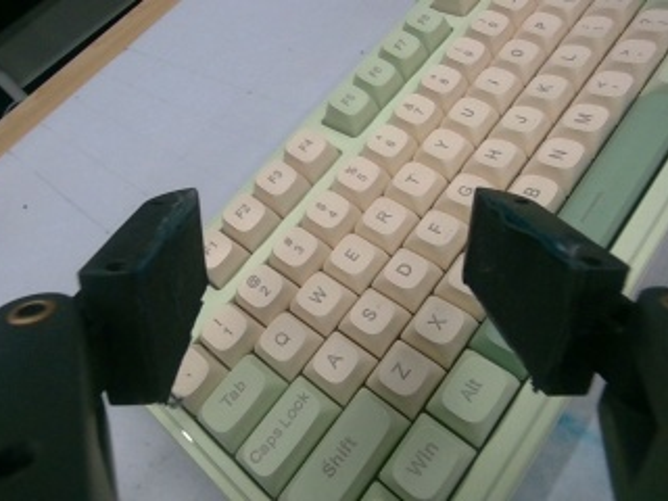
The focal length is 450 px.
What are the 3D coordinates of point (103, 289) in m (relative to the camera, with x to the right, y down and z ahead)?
(-0.038, 0.006, 0.072)

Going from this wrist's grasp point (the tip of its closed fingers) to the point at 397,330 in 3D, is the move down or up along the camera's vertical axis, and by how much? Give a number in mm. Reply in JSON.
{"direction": "down", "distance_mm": 30}

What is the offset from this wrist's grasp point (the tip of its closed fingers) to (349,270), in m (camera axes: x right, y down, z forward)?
(0.005, 0.011, 0.049)

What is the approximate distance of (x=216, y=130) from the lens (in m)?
0.27

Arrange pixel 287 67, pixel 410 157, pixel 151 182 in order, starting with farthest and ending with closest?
pixel 287 67, pixel 151 182, pixel 410 157

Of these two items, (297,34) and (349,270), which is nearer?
(349,270)

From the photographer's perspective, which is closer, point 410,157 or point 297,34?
point 410,157

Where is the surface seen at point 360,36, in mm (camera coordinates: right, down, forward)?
(16, -132, 280)

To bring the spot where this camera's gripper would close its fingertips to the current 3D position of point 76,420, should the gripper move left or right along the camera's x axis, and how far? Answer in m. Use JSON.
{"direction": "left", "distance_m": 0.030}

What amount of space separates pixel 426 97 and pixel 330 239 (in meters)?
0.07

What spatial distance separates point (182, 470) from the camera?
16.6 centimetres

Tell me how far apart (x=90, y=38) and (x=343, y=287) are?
165.9 centimetres

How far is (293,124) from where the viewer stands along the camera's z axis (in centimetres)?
25.3

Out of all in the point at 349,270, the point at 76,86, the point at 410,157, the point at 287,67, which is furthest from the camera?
the point at 76,86

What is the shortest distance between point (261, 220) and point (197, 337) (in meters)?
0.05

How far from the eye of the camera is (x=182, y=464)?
0.17m

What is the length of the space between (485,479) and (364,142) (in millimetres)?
129

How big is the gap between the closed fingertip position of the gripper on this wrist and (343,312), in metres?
0.05

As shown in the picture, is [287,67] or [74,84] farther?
[74,84]

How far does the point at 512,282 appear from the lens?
96mm

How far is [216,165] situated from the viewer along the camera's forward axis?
25.1cm

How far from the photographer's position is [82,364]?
0.06 meters

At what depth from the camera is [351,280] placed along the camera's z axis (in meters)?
0.16

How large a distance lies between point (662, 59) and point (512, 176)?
0.259 feet

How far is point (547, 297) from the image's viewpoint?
8.4 centimetres

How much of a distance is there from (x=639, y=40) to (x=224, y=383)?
7.84 inches

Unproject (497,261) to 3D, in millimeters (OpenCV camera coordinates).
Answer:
(36, 3, 101)
